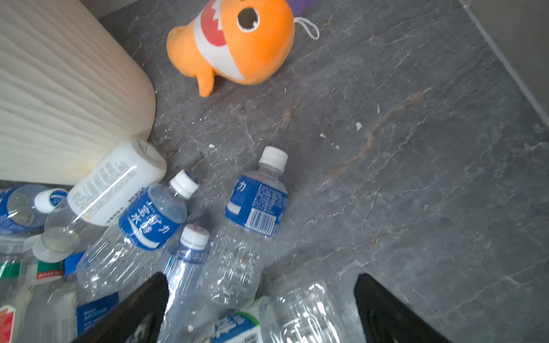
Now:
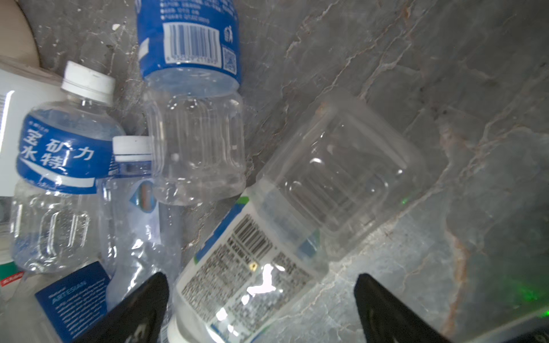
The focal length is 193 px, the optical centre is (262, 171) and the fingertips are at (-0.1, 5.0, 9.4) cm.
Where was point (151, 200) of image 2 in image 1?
[187, 275]
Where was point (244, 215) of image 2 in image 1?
[253, 332]
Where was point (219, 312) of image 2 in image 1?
out of view
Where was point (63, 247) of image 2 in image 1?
[112, 279]
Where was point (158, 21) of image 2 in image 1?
[250, 205]
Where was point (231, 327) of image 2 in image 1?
out of view
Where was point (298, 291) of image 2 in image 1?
out of view
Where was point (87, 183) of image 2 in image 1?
[153, 245]
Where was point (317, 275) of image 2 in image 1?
out of view
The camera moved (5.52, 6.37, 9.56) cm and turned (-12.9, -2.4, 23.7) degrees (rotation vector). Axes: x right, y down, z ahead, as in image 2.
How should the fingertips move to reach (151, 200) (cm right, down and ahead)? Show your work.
Same point in image 1: (187, 275)
Lens distortion: small
Corrected for the turn = (187, 275) rotated by (12.9, 2.4, -23.7) degrees = (237, 241)
Disparity in x = 237 - 151 = 86 px
Pixels from centre = 237 - 262 = -25 px
Depth = (focal length * move right - pixels from centre * move ahead) / disparity = (193 * 5.52 - (-25) * 9.56) / 86 = (1065.36 - (-239)) / 86 = 1304.36 / 86 = 15.2 cm
Right of the camera ≈ -8.7 cm
Down from the camera ≈ 2.1 cm
From the fingertips = (right, down, depth) - fingertips = (-8.7, 2.1, 15.2) - (-0.1, 5.0, 9.4) = (-8.6, -2.9, 5.8) cm
Between the fingers? no
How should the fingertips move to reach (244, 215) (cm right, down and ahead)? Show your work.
Same point in image 1: (253, 332)
Lens distortion: small
Corrected for the turn = (253, 332) rotated by (12.9, 2.4, -23.7) degrees = (310, 261)
Disparity in x = 310 - 244 = 66 px
Pixels from centre = 310 - 262 = 48 px
Depth = (focal length * move right - pixels from centre * move ahead) / disparity = (193 * 5.52 - 48 * 9.56) / 66 = (1065.36 - 458.88) / 66 = 606.48 / 66 = 9.2 cm
Right of the camera = (x - centre x) * depth / focal length = (244 - 262) * 9.2 / 193 = -0.9 cm
Down from the camera = (y - centre y) * depth / focal length = (215 - 171) * 9.2 / 193 = 2.1 cm
From the fingertips = (right, down, depth) - fingertips = (-0.9, 2.1, 9.2) - (-0.1, 5.0, 9.4) = (-0.8, -2.9, -0.2) cm
Between the fingers? no
